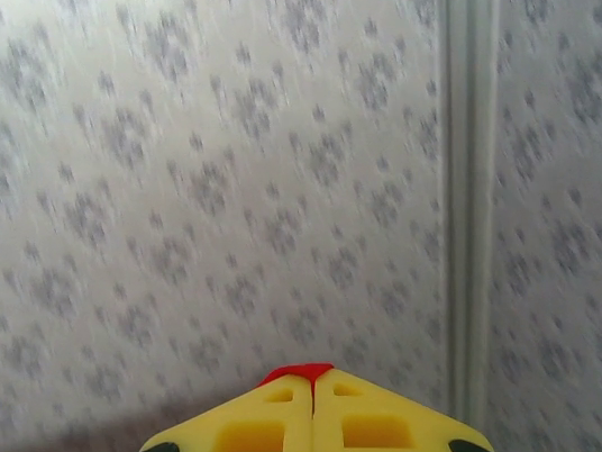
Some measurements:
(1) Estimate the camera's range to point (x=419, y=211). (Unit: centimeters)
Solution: 48.5 centimeters
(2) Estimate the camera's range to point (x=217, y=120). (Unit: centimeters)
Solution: 39.4 centimeters
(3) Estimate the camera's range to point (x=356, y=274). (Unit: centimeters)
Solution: 50.3 centimeters
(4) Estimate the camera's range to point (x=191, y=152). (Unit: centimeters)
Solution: 40.1 centimeters
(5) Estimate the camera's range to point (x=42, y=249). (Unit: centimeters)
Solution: 40.9 centimeters
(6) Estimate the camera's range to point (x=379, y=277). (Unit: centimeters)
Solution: 51.1 centimeters
